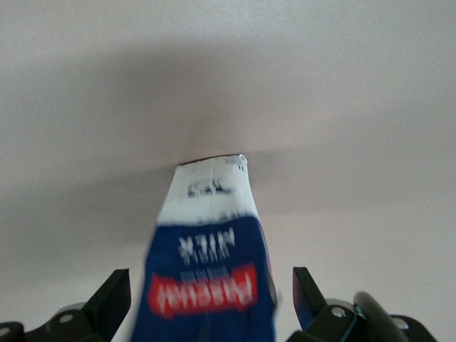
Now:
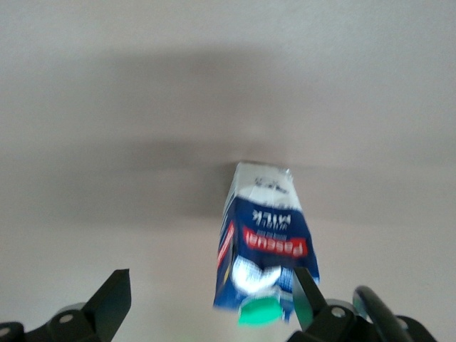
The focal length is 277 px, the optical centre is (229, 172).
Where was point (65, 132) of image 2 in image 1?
out of view
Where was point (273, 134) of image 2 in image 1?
[216, 119]
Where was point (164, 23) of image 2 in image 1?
out of view
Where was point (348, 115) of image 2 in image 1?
[308, 77]
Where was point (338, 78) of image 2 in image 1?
[285, 28]
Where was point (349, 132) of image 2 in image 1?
[314, 100]
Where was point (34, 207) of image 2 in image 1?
out of view
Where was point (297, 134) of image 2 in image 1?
[247, 114]
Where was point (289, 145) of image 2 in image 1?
[241, 131]
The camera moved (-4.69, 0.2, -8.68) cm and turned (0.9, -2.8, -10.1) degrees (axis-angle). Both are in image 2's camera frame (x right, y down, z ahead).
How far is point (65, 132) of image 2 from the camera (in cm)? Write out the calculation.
In image 1: out of view, so can't triangulate
Depth ≈ 37.4 cm
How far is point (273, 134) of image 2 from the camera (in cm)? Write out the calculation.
In image 1: (216, 119)
Lens distortion: small
With the camera's turn undone = (216, 119) rotated by (-0.9, 2.8, 10.1) degrees = (239, 123)
Disparity in x = 239 − 273 = -34 px
Pixels from centre = 239 − 229 = 10 px
Depth = (focal length × move right − pixels from centre × move ahead) ÷ disparity = (277 × (-4.69) − 10 × (-8.68)) ÷ (-34) = (-1299.13 − (-86.8)) ÷ (-34) = -1212.33 ÷ (-34) = 35.7 cm
